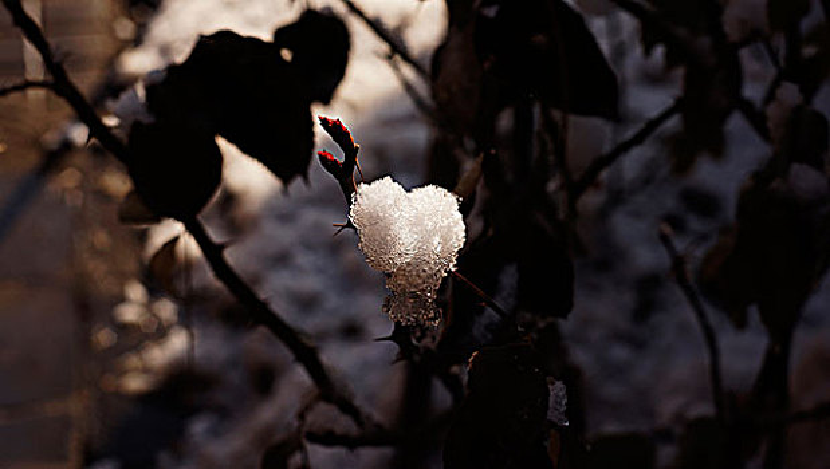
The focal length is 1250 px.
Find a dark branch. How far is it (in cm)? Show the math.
Location: (275, 323)
Edges: (184, 221), (364, 422)
Size in the image = sqrt((364 - 184)^2 + (422 - 221)^2) = 270 px
Actual size ≈ 8.7 cm
Distance = focal length * actual size / size in the image = 1250 * 8.7 / 270 = 40.3 cm
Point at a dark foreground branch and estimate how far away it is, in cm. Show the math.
Location: (697, 315)
Edges: (665, 227), (724, 422)
Size in the image = sqrt((724 - 665)^2 + (422 - 227)^2) = 204 px
Actual size ≈ 7.9 cm
Distance = focal length * actual size / size in the image = 1250 * 7.9 / 204 = 48.4 cm
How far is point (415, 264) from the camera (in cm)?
27.9
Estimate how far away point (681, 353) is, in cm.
65.3
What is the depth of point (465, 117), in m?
0.373
